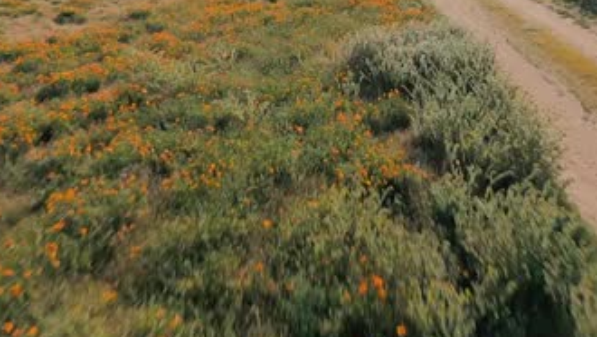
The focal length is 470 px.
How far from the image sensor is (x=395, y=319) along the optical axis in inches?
172

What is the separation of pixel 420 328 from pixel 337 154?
11.5 feet

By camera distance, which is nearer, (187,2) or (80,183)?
(80,183)

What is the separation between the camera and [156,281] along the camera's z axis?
5.23 metres

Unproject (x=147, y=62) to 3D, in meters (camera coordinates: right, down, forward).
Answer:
(-3.69, -2.69, 11.99)

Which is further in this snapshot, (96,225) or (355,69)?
(355,69)

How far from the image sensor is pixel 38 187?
7.30m

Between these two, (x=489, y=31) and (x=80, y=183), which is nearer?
(x=80, y=183)

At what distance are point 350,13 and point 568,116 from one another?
31.5 feet

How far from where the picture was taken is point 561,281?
431 cm

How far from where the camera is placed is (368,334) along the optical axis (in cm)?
432

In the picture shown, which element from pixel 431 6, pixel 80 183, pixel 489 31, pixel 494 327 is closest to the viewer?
pixel 494 327

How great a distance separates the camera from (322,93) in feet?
31.5

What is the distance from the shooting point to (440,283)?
4.50 m

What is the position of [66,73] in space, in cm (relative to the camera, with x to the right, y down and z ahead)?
(-533, -228, 1145)

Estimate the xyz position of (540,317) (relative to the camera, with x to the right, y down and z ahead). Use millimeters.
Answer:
(2179, 1321, 4212)

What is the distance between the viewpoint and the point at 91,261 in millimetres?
5588

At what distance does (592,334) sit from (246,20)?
14.8m

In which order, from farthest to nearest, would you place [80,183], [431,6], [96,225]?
[431,6] → [80,183] → [96,225]

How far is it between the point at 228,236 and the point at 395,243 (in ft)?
6.33

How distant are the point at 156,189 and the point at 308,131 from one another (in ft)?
8.83

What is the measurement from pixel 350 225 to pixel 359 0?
14814 mm

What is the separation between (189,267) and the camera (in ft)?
17.3
